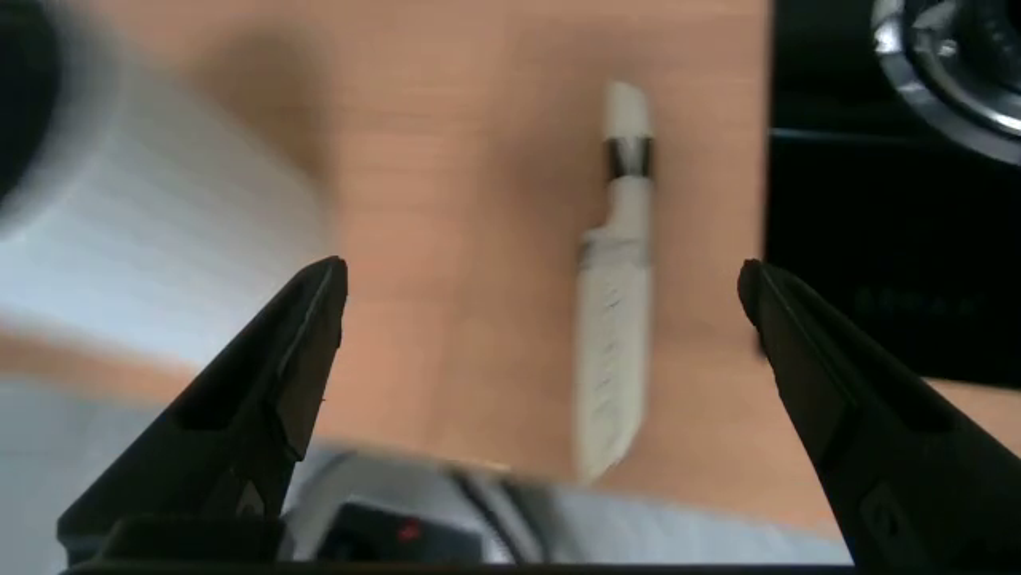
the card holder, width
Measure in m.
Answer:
not in this picture
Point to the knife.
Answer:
(619,320)
